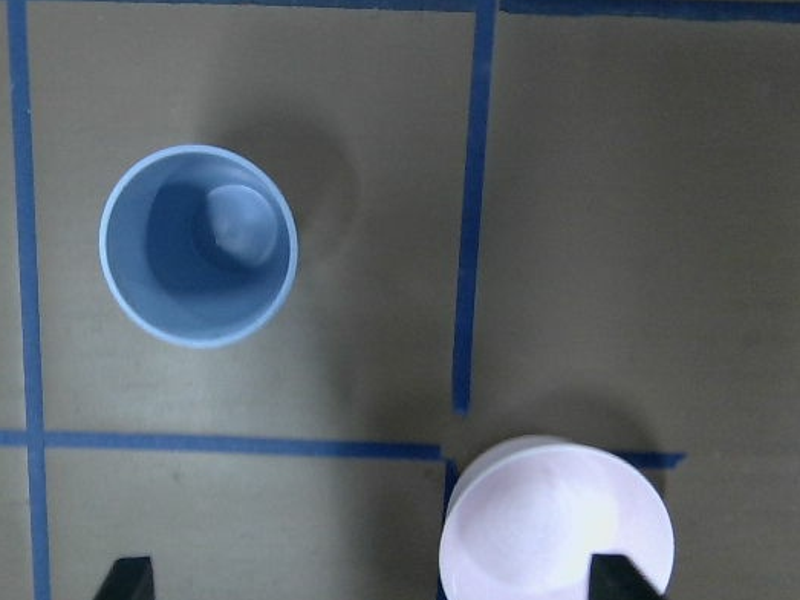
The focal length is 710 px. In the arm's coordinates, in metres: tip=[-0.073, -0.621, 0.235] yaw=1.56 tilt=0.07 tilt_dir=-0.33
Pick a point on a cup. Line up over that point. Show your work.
Cup: pixel (540, 502)
Where the gripper would land: (351, 337)
Offset right in the image ≈ 0.107 m
Offset up in the image ≈ -0.095 m
Image right, in the arm's axes = (cos(yaw), sin(yaw)) = (cos(1.56), sin(1.56)) = (0.011, 1.000)
Image up, in the arm's axes = (-sin(yaw), cos(yaw)) = (-1.000, 0.011)
Move = offset right × image right + offset up × image up = 0.107 × (0.011, 1.000) + (-0.095) × (-1.000, 0.011) = (0.096, 0.106) m
Target = tip + move = (-0.073, -0.621) + (0.096, 0.106) = (0.023, -0.515) m
Length of the move = √(0.096² + 0.106²) = 0.143 m
Lined up to begin with (within 0.02 m)? 0.143 ≥ 0.02, so no
